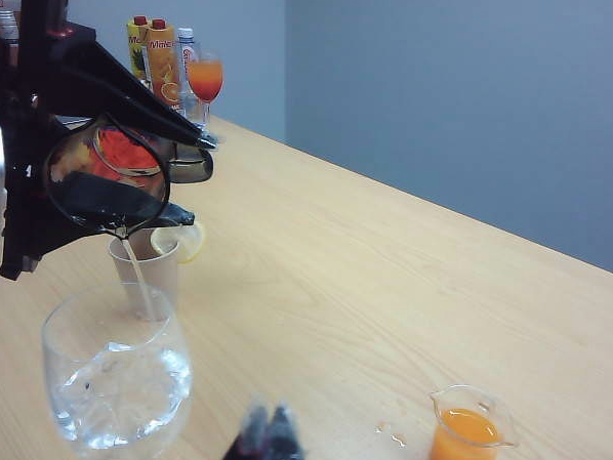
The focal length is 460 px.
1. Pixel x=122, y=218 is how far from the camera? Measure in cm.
25.9 centimetres
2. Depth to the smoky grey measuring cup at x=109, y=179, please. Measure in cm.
25.2 centimetres
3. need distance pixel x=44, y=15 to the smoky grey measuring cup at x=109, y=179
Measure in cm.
8.1 centimetres
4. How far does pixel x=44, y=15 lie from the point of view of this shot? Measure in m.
0.208 metres
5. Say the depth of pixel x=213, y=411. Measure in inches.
17.3 inches
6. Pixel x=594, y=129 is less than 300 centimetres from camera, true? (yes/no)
yes
